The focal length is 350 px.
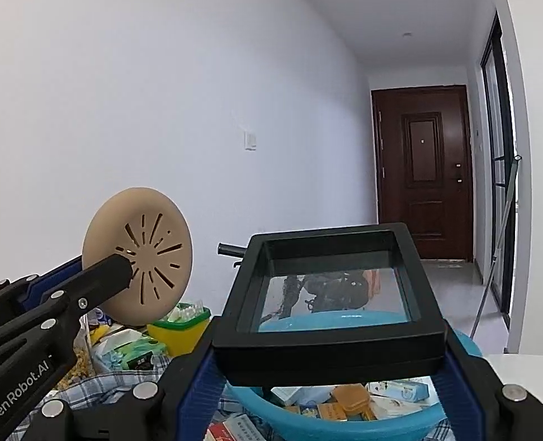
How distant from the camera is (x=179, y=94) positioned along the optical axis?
114.0 centimetres

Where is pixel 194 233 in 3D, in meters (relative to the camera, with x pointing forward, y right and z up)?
(1.232, -0.280, -0.047)

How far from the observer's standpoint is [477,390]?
6.2 centimetres

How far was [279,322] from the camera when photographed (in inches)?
4.09

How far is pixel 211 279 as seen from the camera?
1306 millimetres

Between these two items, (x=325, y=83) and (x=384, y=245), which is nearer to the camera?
(x=384, y=245)

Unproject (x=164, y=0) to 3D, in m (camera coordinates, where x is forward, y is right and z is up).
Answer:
(1.001, -0.412, 0.775)

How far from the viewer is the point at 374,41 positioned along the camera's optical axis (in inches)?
118.26

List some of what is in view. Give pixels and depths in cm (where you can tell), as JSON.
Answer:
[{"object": "clear pane", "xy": [333, 299]}, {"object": "disc", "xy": [143, 246], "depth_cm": 18.7}]

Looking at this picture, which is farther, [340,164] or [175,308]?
[340,164]

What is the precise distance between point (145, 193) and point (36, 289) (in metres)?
0.084

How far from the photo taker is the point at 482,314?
87.79 inches

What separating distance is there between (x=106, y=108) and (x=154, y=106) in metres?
0.200

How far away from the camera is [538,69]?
3.625 ft

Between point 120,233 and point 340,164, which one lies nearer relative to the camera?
point 120,233

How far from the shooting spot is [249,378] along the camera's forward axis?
96 millimetres

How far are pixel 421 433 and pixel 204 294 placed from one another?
1.054 metres

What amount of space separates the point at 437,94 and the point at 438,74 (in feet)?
0.880
